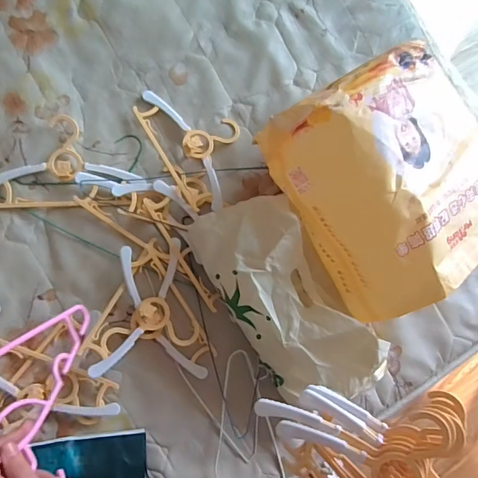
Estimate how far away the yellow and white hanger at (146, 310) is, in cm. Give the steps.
Opposite edges: (176, 238), (176, 363)
Actual span ~ 21.7 cm
Span in pixels = 363 - 238 = 125 px
Focal length ~ 440 px
Distance = focal length * actual span / span in pixels = 440 * 21.7 / 125 = 76.4 cm
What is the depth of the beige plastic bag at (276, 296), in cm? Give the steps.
Opposite edges: (234, 204), (354, 397)
Actual span ~ 38.7 cm
Span in pixels = sqrt((354 - 234)**2 + (397 - 204)**2) = 227 px
Distance = focal length * actual span / span in pixels = 440 * 38.7 / 227 = 75.0 cm
